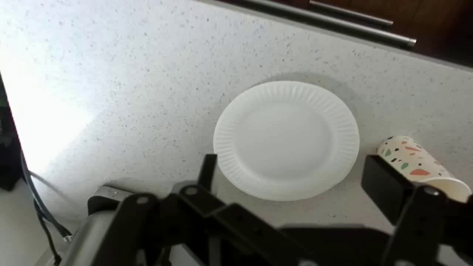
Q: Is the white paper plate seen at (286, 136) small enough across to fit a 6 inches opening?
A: no
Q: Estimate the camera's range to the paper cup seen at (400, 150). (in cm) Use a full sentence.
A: The paper cup seen at (400, 150) has a depth from the camera of 36.3 centimeters.
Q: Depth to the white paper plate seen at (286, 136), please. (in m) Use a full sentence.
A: The white paper plate seen at (286, 136) is at a depth of 0.408 meters.
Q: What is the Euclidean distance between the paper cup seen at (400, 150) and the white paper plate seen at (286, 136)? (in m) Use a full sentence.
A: The white paper plate seen at (286, 136) lies at a distance from the paper cup seen at (400, 150) of about 0.152 meters.
